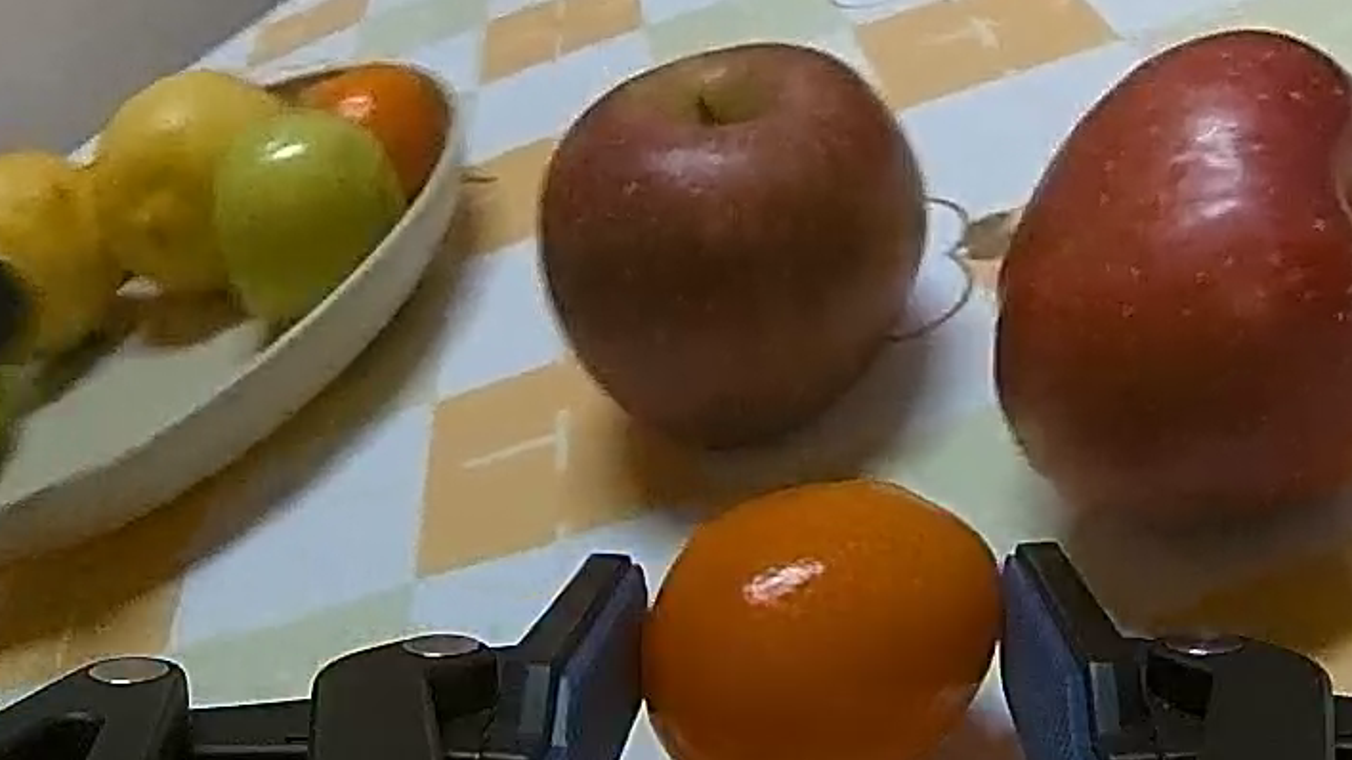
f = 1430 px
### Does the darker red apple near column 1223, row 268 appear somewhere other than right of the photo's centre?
no

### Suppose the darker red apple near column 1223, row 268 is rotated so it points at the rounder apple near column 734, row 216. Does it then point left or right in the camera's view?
left

